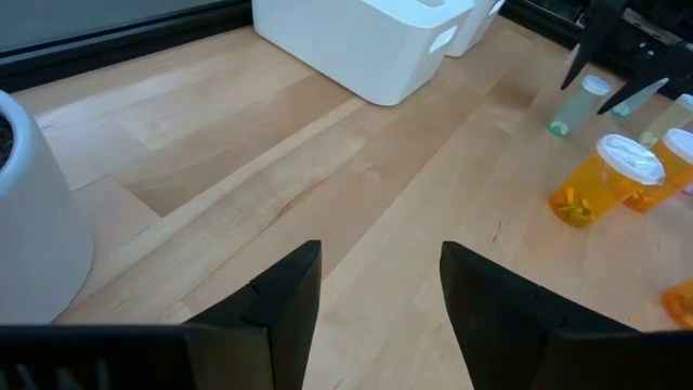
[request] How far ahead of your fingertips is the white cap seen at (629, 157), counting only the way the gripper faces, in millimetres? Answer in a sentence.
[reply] Along the tool axis, the white cap seen at (629, 157) sits beyond the tool tip by 143 mm.
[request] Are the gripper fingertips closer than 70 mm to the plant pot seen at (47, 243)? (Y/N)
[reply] N
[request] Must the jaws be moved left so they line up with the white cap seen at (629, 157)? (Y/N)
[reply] N
